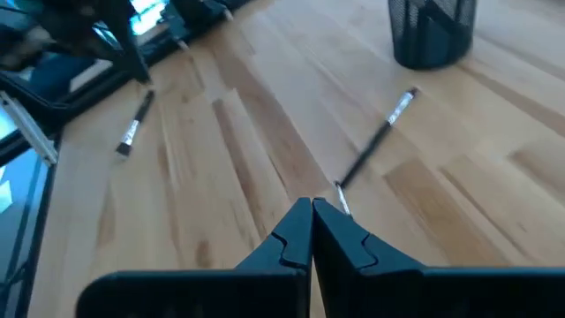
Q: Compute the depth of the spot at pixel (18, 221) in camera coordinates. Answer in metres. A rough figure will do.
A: 0.46 metres
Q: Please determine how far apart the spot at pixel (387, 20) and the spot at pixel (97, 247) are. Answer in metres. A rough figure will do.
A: 0.48 metres
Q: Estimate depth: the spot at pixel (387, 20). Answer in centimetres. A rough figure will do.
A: 38 centimetres
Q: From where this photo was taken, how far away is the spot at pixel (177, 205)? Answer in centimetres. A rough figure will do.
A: 35 centimetres
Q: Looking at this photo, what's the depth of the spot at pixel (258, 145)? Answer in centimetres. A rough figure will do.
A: 35 centimetres
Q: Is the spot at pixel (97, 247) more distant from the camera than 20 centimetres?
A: yes
